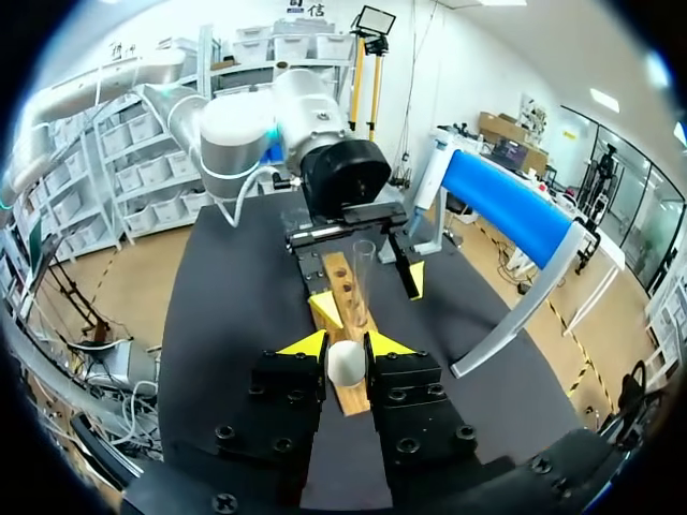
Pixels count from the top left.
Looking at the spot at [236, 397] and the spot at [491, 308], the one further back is the spot at [491, 308].
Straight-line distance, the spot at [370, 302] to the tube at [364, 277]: 8 in.
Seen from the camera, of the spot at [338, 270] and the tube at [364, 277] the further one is the spot at [338, 270].
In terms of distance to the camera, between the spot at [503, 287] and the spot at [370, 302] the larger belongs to the spot at [503, 287].
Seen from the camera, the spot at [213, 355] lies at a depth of 12 in.
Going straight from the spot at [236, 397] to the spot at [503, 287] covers 73 in.
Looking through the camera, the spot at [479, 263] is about 66 in away.
